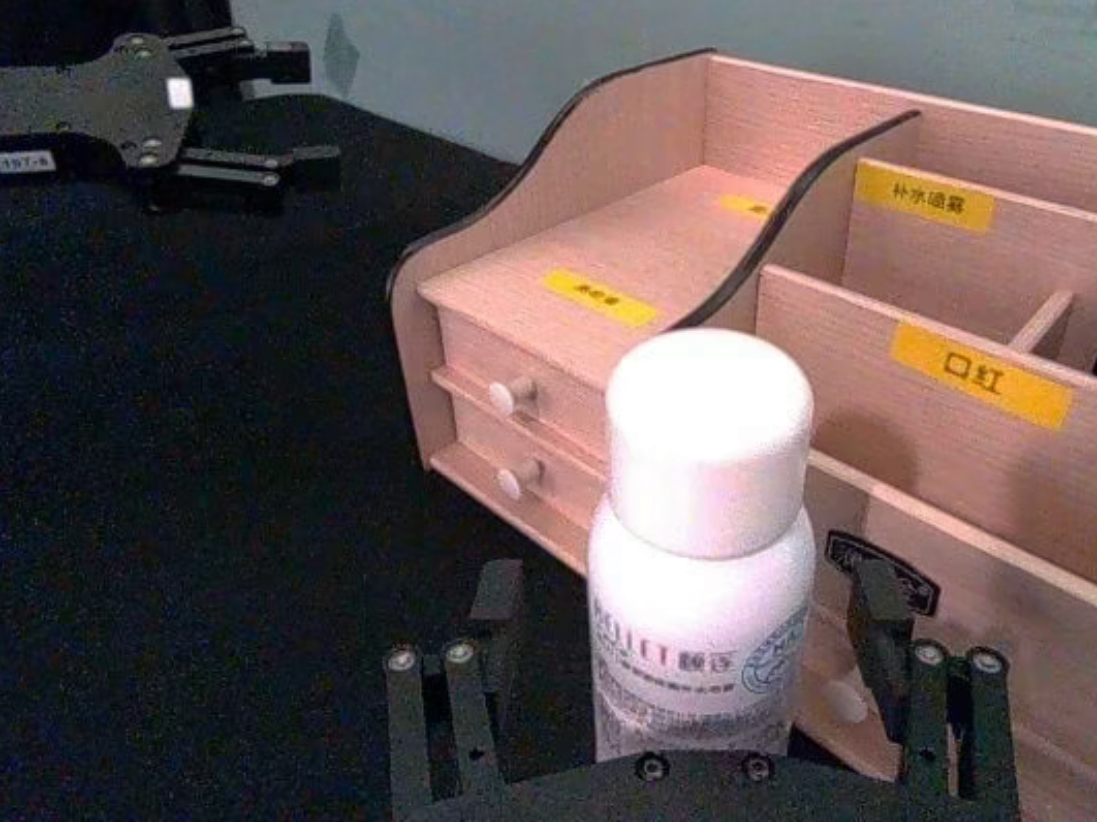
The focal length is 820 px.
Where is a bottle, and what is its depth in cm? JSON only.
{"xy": [703, 548], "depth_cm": 13.6}
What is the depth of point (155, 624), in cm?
27.4
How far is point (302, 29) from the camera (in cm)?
82.6
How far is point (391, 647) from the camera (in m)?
0.267
